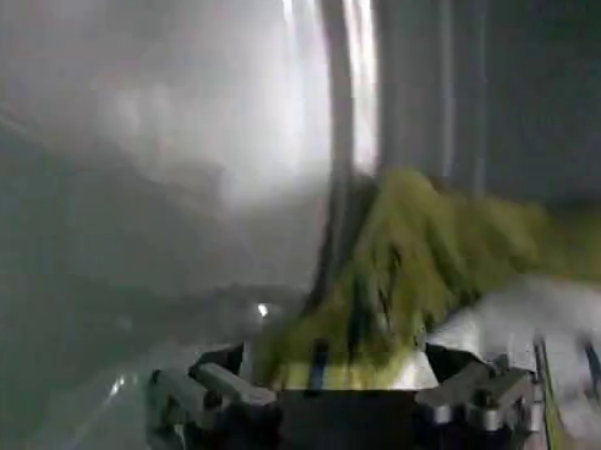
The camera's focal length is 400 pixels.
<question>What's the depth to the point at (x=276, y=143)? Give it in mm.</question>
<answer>230 millimetres</answer>
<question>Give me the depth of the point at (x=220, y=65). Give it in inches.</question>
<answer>8.1 inches</answer>
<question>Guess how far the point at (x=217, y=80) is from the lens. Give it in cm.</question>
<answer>20.7 centimetres</answer>
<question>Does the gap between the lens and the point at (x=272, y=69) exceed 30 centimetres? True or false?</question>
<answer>false</answer>
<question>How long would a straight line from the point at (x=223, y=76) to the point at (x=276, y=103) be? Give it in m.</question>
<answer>0.033 metres</answer>
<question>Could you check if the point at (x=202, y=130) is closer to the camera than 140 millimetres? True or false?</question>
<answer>false</answer>
